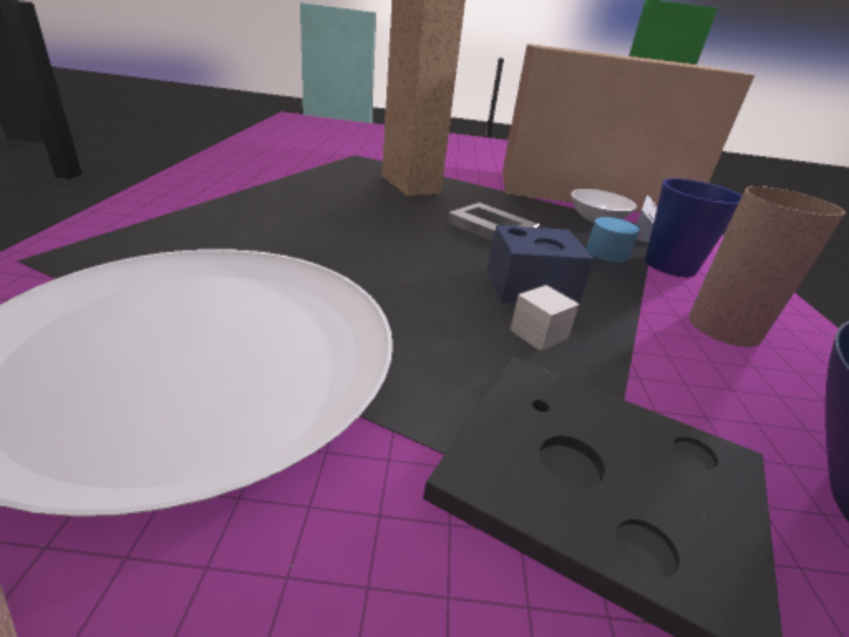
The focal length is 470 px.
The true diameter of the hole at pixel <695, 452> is 0.022 m.
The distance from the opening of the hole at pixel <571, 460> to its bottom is 0.008 m.
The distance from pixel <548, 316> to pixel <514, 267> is 0.065 m.
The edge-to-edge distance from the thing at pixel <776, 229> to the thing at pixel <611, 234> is 0.095 m.
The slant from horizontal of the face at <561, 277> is 90°.
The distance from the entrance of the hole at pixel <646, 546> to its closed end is 0.004 m.
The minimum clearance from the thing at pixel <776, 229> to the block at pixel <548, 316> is 0.123 m.
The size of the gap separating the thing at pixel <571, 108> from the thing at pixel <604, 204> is 0.012 m.
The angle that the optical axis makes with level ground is 32°.
